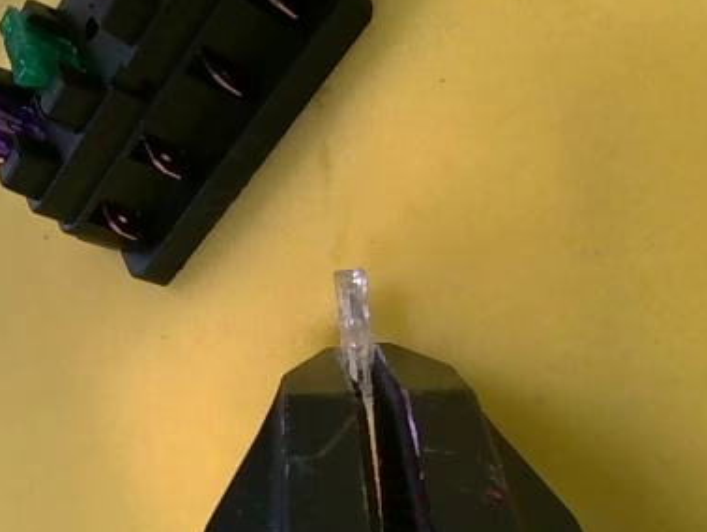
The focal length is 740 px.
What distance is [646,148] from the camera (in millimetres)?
91

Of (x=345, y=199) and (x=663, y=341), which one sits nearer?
(x=663, y=341)

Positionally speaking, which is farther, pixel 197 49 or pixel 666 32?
pixel 197 49

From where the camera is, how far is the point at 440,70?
114 mm

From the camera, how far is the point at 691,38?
0.091m

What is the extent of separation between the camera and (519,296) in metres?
0.097

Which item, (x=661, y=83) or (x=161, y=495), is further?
(x=161, y=495)

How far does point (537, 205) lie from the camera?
9.8 cm

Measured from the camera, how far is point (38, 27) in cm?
13.2

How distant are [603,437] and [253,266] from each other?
68mm

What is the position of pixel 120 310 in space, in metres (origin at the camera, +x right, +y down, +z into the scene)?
(-0.050, 0.010, 0.154)

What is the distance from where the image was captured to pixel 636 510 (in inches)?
3.26

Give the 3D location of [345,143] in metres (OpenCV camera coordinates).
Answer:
(-0.002, -0.020, 0.124)

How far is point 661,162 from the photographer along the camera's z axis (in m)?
0.090

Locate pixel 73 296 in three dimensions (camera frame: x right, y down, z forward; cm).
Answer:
(-6.5, 0.7, 16.6)

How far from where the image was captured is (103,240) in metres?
0.141

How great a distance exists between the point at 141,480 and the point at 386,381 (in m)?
0.072

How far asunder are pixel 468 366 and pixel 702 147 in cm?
3.8

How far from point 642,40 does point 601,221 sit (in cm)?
2.3

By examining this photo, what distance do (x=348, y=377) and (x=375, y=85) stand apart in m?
0.054
